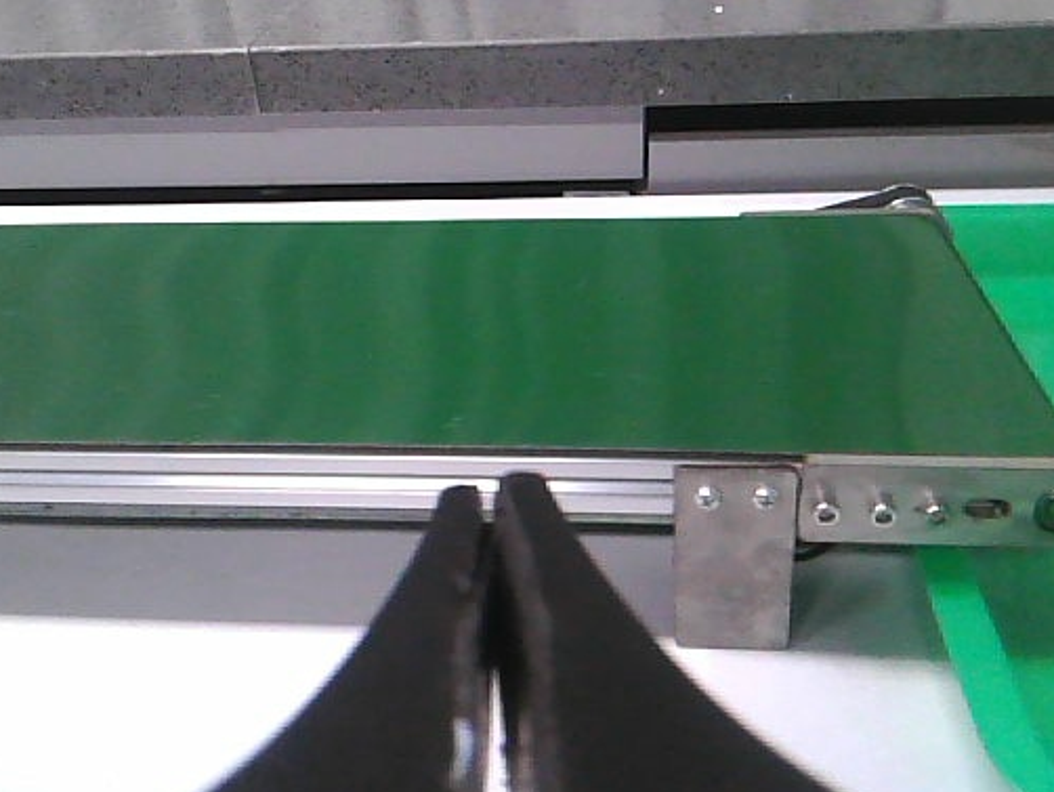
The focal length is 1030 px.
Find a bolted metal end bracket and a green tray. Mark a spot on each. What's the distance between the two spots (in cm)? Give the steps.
Bolted metal end bracket: pixel (733, 515), depth ≈ 29.2 cm
Green tray: pixel (1050, 635), depth ≈ 30.9 cm
Gap across the image ≈ 10.5 cm
Depth gap = 30.9 - 29.2 = 1.7 cm
Total distance = sqrt(gap across the image^2 + depth gap^2) = sqrt(10.5^2 + 1.7^2) = 10.6 cm
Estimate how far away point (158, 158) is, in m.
0.629
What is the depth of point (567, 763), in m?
0.064
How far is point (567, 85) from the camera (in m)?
0.568
